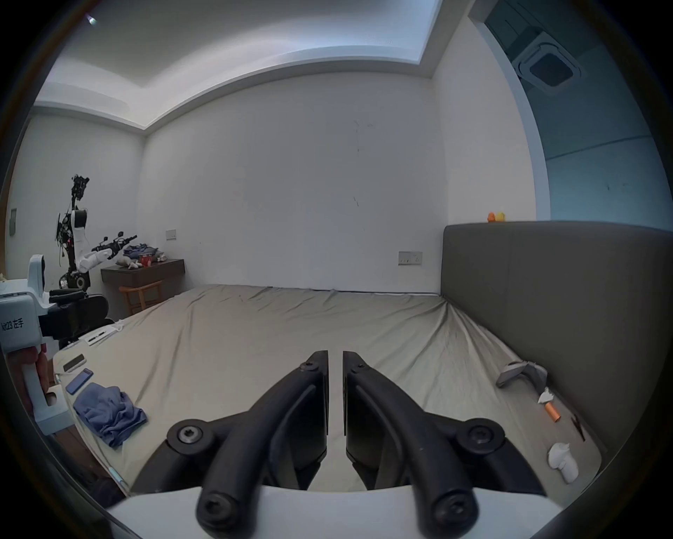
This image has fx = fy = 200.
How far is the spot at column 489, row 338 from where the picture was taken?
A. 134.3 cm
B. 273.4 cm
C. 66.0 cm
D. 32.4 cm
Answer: C
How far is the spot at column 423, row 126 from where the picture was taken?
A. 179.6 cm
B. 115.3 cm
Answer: B
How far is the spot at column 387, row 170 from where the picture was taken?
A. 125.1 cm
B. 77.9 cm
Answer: A
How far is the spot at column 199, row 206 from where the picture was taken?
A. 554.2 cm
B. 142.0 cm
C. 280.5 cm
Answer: B
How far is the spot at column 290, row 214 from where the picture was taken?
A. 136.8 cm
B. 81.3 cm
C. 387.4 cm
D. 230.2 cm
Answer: A
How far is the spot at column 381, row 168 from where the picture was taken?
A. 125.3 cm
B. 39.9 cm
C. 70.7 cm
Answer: A
